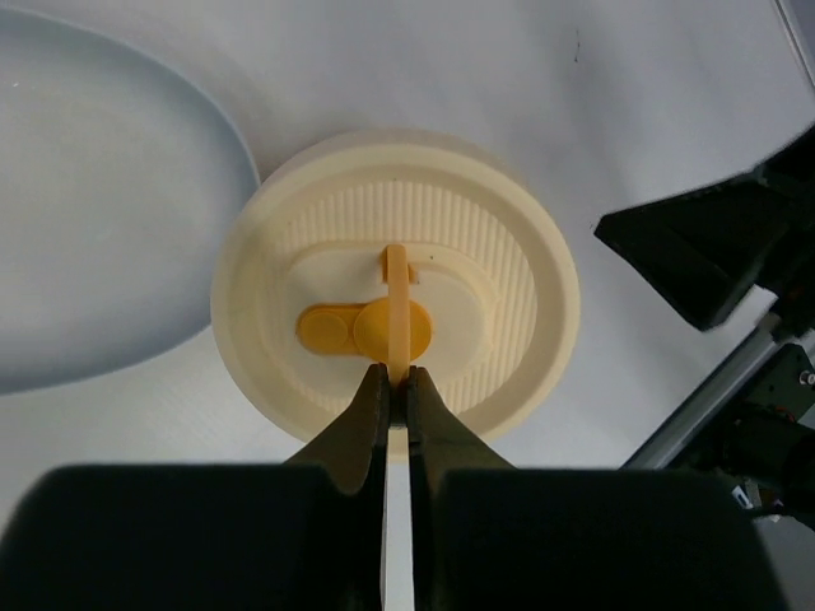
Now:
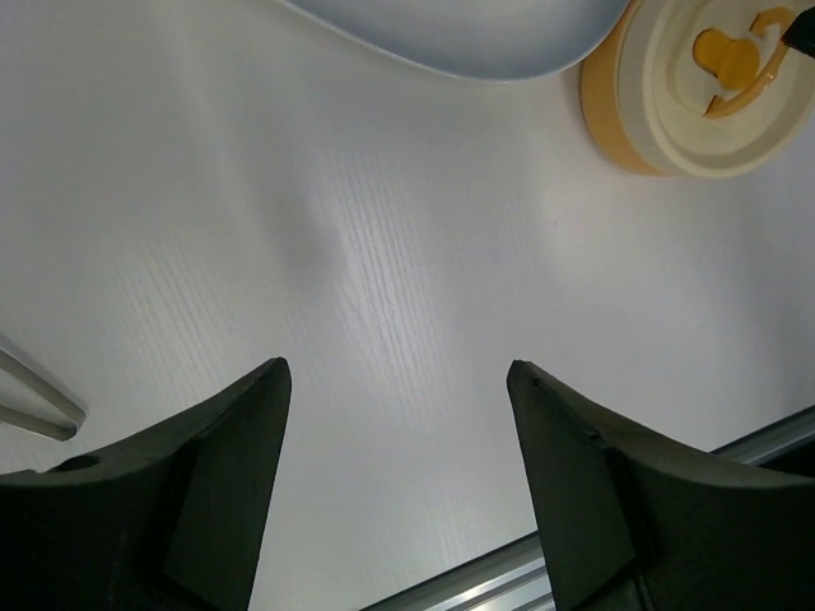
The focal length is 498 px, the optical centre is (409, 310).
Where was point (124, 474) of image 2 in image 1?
on the gripper
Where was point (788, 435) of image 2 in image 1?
[679, 431]
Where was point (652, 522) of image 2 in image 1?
on the gripper
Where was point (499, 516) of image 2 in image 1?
out of view
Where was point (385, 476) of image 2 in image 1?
out of view
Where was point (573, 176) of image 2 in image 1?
hidden
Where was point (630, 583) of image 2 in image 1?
on the gripper
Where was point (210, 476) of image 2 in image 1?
on the gripper
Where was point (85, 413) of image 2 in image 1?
out of view
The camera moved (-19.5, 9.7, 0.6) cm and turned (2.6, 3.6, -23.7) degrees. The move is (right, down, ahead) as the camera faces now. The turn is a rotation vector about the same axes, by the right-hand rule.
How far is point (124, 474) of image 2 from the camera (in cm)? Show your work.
Same point in image 1: it moves with the camera, so can't triangulate
Depth by eye: about 6.5 cm
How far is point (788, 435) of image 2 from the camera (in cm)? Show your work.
Same point in image 1: (679, 431)
Lens distortion: small
With the camera's turn undone = (679, 431) rotated by (-2.6, -3.6, 23.7) degrees = (570, 542)
Shift in x = 570 - 788 = -218 px
Pixels from centre = 570 - 409 = 161 px
Depth = (focal length * move right - pixels from centre * move ahead) / shift = (498 * (-19.5) - 161 * 0.6) / (-218) = (-9711 - 96.6) / (-218) = -9807.6 / (-218) = 45.0 cm
